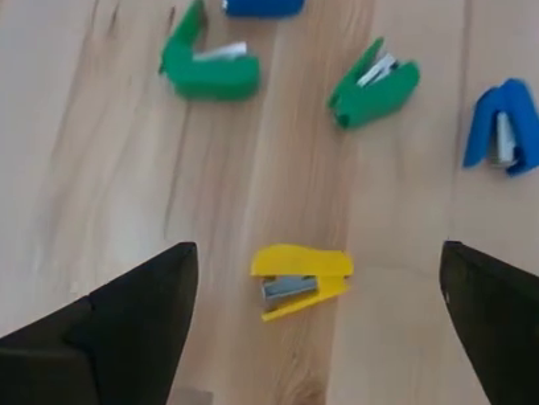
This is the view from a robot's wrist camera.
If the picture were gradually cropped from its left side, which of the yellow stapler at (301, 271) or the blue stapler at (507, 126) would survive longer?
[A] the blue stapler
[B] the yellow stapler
[A] the blue stapler

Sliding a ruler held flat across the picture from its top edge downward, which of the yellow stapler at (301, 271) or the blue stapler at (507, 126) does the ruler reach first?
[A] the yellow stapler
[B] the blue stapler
[B] the blue stapler

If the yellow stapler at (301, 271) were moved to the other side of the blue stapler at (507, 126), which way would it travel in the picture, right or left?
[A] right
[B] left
[A] right

